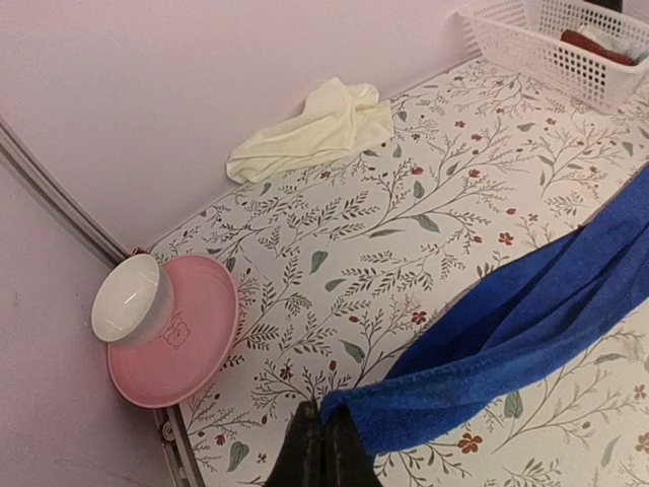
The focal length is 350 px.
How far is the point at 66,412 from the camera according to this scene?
9.55 inches

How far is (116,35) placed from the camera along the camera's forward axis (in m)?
0.324

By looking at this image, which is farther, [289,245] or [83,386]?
[289,245]

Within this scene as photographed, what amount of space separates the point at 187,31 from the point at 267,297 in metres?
0.350

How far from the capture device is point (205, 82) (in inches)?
16.66

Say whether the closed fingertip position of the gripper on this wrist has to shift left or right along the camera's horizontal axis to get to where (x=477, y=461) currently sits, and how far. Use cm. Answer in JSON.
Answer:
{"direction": "right", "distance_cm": 12.3}

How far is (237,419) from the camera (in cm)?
30.2

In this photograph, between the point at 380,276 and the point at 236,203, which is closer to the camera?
the point at 380,276

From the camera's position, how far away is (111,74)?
351mm

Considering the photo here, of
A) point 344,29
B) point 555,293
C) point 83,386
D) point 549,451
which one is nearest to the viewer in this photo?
point 549,451

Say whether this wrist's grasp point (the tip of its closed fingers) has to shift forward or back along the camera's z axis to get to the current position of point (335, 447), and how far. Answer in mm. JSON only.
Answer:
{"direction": "back", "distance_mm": 26}

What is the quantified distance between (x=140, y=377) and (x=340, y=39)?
0.544 metres

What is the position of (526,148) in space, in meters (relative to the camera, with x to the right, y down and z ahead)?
(0.272, -0.120, 0.395)

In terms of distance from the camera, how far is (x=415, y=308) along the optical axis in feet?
1.048

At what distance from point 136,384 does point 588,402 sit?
467 mm

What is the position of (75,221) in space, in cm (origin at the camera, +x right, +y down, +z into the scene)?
(-35.9, -2.5, 41.7)

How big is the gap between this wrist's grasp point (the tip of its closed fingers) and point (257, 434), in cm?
24.2

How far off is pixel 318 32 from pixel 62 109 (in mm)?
375

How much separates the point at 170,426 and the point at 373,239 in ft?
1.103

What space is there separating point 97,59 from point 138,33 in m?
0.061

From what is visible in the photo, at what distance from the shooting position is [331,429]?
0.079 metres

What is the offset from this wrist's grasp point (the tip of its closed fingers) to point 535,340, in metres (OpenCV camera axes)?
(0.174, 0.031, 0.144)

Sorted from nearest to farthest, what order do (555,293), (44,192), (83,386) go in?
(555,293)
(83,386)
(44,192)

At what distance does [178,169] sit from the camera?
0.483 m

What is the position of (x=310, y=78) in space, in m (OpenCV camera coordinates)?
(-0.017, -0.245, 0.491)

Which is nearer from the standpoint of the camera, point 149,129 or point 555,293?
point 555,293

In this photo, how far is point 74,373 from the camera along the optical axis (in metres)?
0.288
